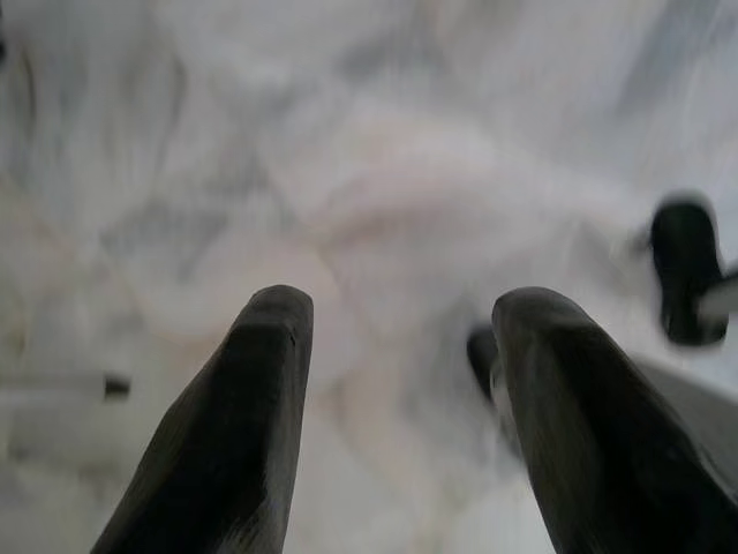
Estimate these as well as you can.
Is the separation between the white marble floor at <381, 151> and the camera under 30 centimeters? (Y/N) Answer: N
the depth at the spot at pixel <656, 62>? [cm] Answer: around 57.8 centimeters
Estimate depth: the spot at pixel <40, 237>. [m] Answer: around 0.803 meters
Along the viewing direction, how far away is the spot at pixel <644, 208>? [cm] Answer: around 59.0 centimeters
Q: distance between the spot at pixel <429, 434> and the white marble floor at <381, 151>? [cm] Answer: around 38.2 centimeters
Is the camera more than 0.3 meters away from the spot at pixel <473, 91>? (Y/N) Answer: Y
